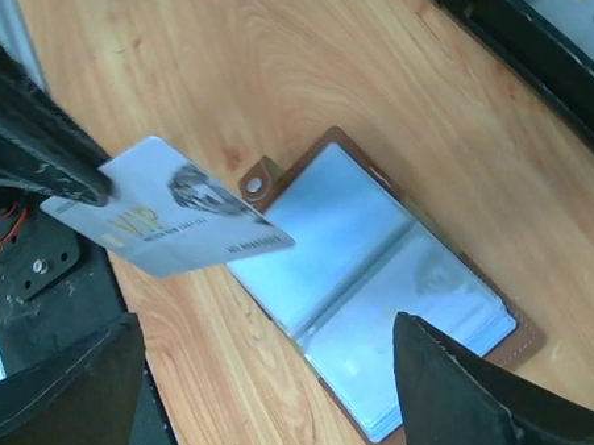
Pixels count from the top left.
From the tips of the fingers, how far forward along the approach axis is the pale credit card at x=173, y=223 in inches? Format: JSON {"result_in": 1.6}
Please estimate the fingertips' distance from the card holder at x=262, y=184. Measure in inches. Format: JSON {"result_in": 7.3}
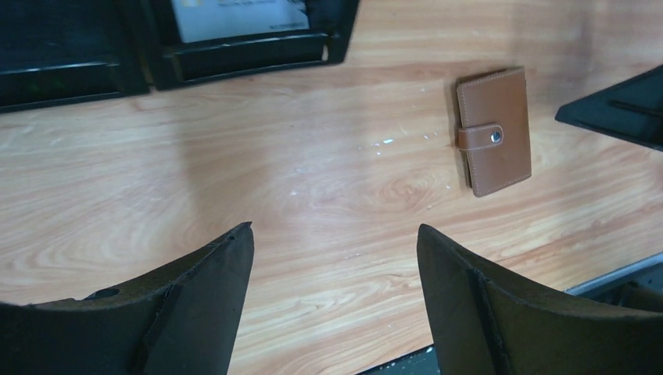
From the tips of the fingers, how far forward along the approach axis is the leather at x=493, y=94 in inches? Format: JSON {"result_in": 6.8}
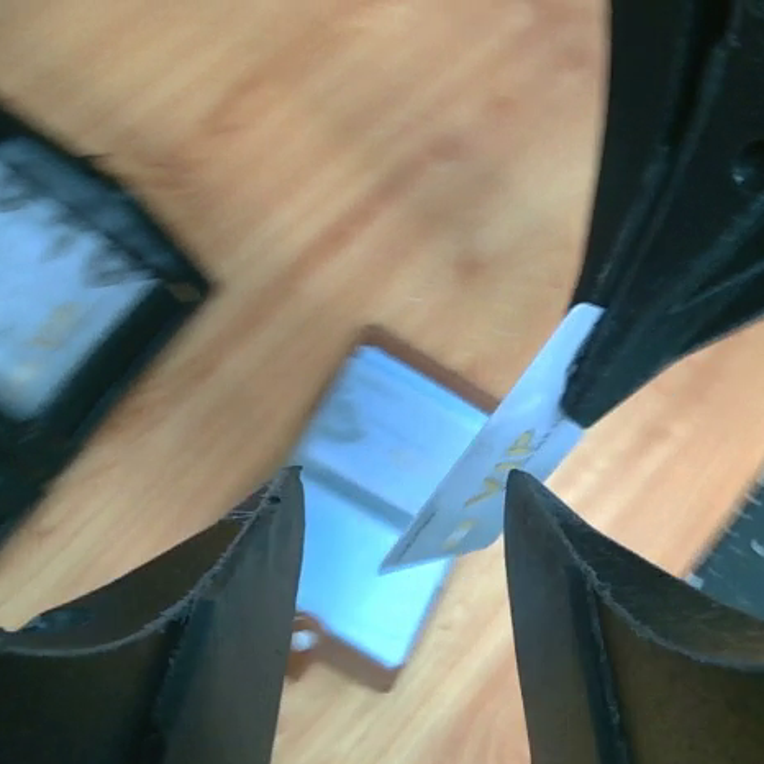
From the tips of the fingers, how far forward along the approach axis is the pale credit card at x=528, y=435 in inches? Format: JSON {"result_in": 1.0}
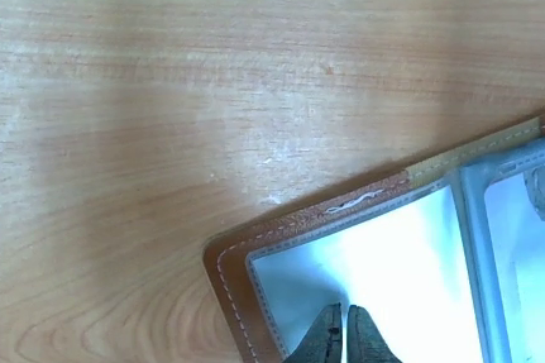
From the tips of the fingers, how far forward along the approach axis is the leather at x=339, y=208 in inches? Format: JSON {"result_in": 0.8}
